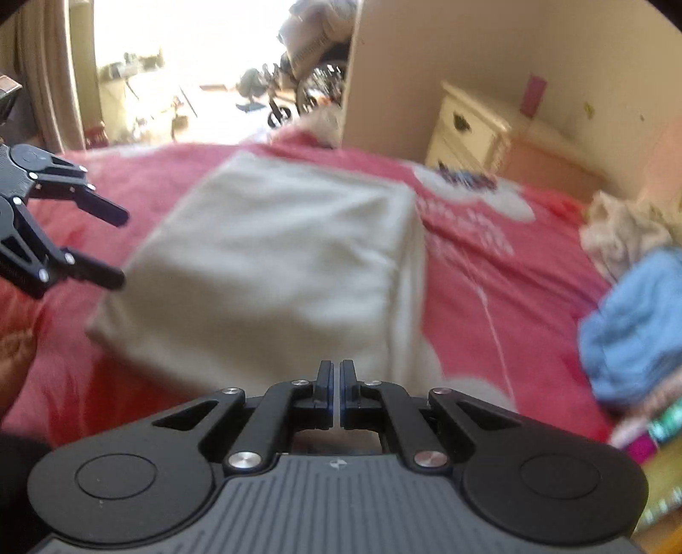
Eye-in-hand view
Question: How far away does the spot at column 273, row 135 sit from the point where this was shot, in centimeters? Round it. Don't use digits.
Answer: one hundred forty-nine centimetres

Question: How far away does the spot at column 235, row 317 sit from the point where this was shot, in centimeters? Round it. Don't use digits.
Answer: twenty-one centimetres

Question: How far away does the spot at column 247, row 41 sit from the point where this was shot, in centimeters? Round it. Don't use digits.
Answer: two hundred twelve centimetres

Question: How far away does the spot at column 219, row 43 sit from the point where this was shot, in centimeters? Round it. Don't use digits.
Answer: two hundred eleven centimetres

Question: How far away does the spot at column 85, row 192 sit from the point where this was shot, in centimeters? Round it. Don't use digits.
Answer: nineteen centimetres

